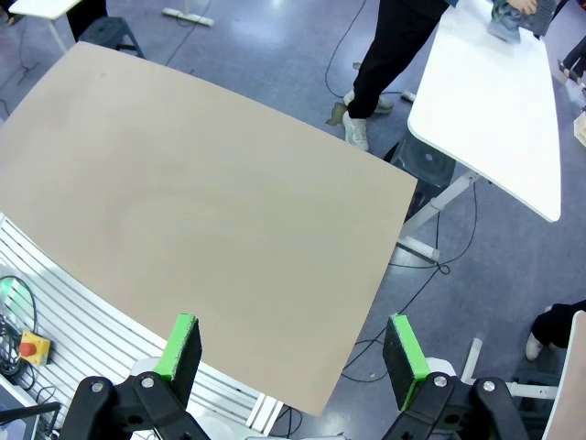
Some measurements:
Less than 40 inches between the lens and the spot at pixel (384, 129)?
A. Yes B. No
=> B.
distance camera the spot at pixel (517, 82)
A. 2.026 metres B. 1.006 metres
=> B.
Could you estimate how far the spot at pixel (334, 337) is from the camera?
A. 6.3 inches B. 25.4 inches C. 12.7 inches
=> B.
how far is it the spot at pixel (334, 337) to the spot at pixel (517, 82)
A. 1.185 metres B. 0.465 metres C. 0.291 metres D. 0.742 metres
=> A.
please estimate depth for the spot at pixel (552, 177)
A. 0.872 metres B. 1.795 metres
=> A.
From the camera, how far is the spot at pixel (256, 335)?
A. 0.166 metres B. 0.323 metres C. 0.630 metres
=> C.
